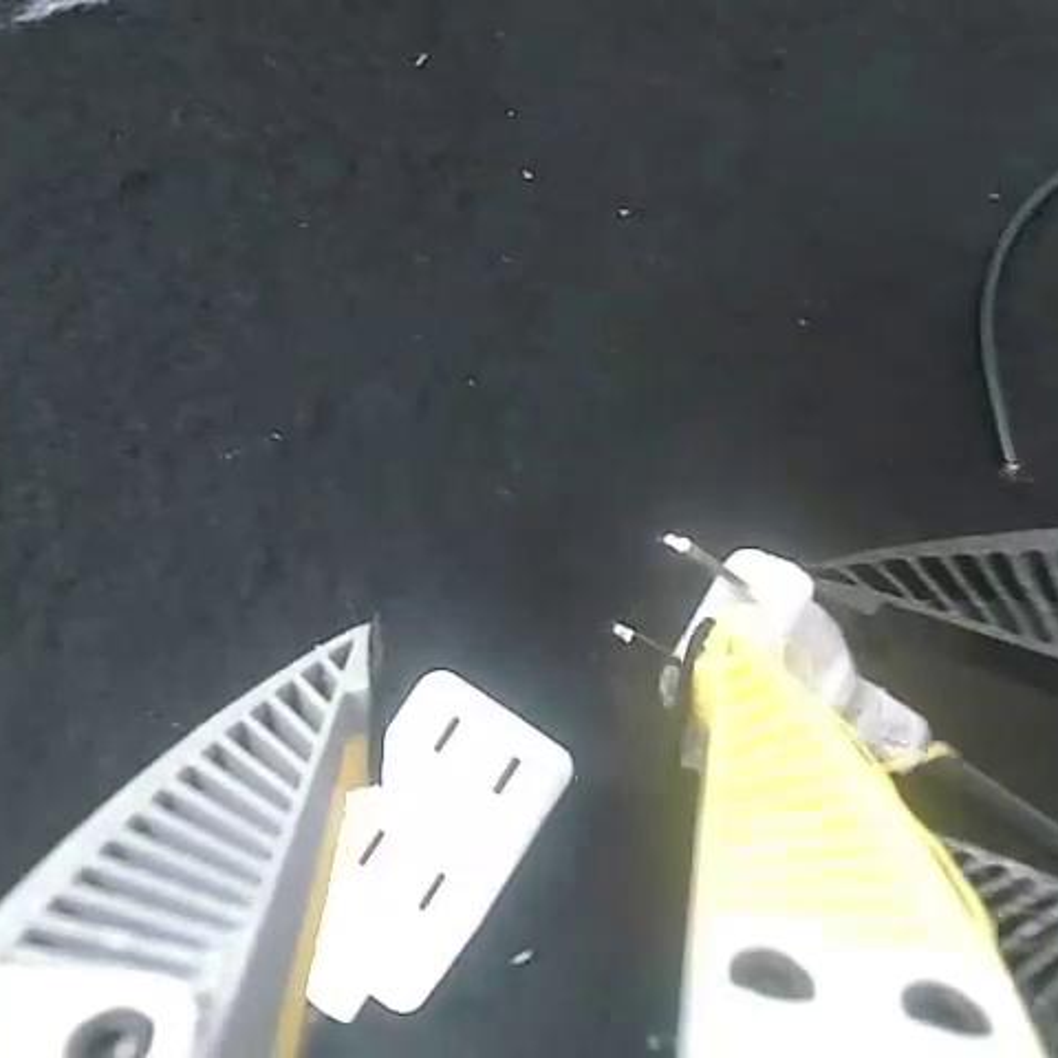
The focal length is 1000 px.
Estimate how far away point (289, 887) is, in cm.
8.9
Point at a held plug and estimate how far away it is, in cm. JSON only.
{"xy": [770, 607], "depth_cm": 12.9}
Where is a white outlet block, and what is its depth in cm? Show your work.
Location: (430, 845)
Edge pixels: (320, 1008), (505, 711)
Apparent size = √((505 - 320)² + (1008 - 711)²) = 350 px
Real size ≈ 5.7 cm
Depth = focal length × real size / apparent size = 1000 × 5.7 / 350 = 16.3 cm
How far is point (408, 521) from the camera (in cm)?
20.1
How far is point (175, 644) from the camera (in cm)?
19.2
